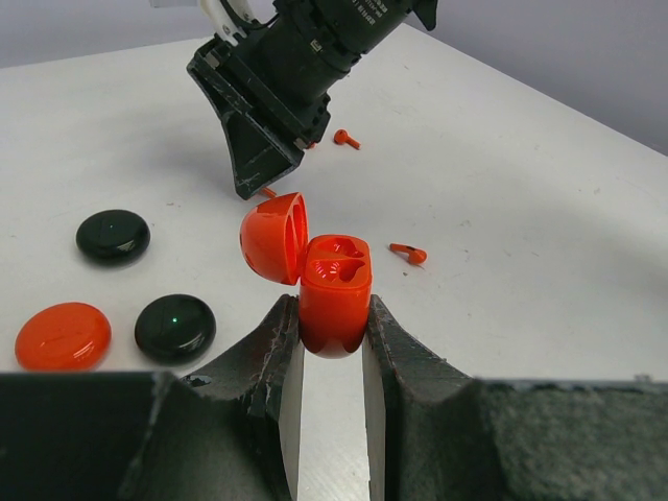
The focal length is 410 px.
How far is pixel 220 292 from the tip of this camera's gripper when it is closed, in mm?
172

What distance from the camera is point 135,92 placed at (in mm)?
457

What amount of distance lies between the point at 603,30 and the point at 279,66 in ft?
1.905

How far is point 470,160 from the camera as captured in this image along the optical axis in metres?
0.484

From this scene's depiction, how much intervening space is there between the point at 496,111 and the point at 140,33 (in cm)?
50.4

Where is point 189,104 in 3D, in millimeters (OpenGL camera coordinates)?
(-164, 169, -459)

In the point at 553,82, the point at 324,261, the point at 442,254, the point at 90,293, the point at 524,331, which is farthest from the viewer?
the point at 553,82

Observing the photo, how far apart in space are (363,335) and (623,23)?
710 mm

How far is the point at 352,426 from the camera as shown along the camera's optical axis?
25.1 centimetres

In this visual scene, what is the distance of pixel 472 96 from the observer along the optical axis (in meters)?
0.606

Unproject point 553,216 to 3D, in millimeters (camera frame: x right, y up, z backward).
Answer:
(235, 41, -436)

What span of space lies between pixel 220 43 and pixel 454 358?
10.71 inches

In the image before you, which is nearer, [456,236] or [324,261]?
[324,261]

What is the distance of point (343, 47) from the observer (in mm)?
262

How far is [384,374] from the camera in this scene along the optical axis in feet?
0.258

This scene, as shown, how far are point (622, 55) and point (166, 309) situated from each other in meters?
0.709

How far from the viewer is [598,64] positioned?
62.0 cm

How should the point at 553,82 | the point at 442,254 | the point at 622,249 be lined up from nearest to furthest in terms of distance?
the point at 442,254 < the point at 622,249 < the point at 553,82

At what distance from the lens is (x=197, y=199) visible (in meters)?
0.360

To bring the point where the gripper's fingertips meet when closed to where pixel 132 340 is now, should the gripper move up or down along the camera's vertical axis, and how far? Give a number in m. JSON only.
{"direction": "down", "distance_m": 0.038}

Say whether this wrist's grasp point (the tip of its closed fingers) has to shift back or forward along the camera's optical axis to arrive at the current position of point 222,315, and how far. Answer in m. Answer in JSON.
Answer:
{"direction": "forward", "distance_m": 0.138}

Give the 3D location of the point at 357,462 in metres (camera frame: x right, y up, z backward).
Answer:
(0.013, -0.122, -0.238)

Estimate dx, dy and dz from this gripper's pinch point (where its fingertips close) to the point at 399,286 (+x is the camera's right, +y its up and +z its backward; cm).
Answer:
(5.3, -0.8, -18.4)

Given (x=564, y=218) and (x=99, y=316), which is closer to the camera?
(x=99, y=316)

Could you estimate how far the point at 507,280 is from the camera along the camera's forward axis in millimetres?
360

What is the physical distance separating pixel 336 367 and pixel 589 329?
220 mm

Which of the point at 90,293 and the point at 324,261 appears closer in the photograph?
the point at 324,261
